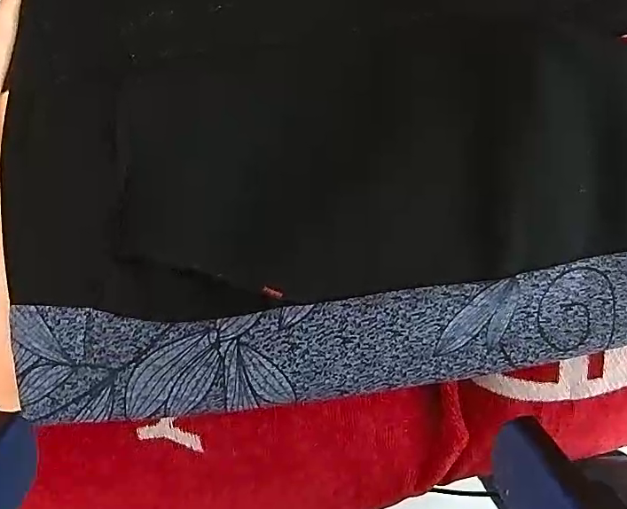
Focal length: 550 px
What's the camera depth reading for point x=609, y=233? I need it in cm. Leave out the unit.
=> 24.5
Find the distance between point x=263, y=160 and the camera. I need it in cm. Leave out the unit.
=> 23.4
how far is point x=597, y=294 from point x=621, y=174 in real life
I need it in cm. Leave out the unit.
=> 6.2
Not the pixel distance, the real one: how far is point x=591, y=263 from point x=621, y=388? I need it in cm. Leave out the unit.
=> 8.5
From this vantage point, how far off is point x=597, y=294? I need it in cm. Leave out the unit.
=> 24.7
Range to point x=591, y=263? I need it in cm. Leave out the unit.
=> 24.5
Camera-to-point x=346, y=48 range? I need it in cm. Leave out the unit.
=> 25.2
